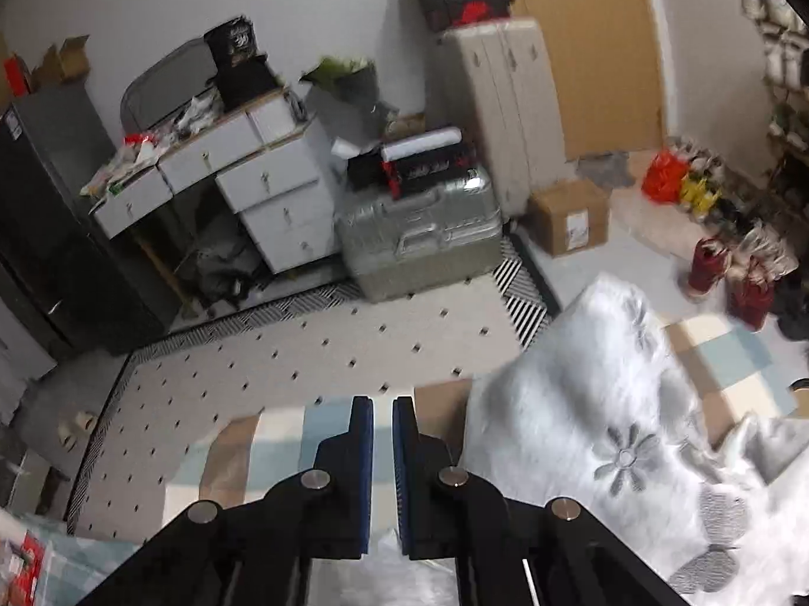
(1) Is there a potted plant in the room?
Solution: Yes, there is a green plant in a dark pot near the back wall.
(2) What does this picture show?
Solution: A tilted view of a cluttered bedroom, with a black gripper over a bed with checked bedding and a pale floral blanket, and a white desk, suitcases and shoes beyond it.
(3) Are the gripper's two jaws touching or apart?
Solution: Slightly apart
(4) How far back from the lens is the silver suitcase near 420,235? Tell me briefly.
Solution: Looks like 995 millimeters.
